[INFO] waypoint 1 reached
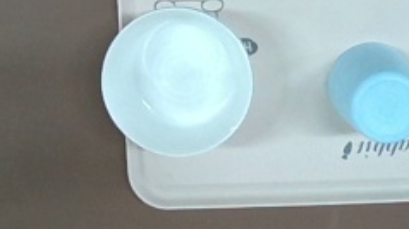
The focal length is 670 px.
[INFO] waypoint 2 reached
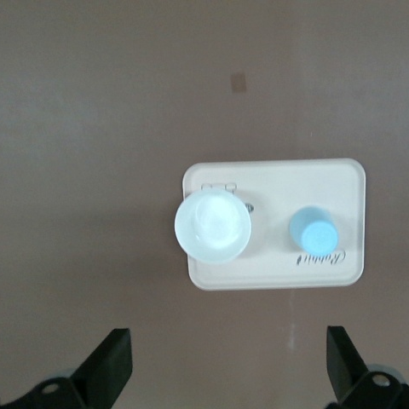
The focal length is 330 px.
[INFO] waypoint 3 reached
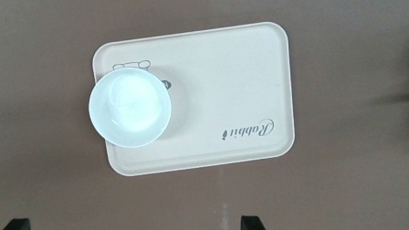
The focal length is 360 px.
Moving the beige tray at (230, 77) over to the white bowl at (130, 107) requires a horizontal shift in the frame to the left.
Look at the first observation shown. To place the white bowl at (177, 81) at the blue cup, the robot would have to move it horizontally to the right in the image.
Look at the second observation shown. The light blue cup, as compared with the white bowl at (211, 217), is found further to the right in the image.
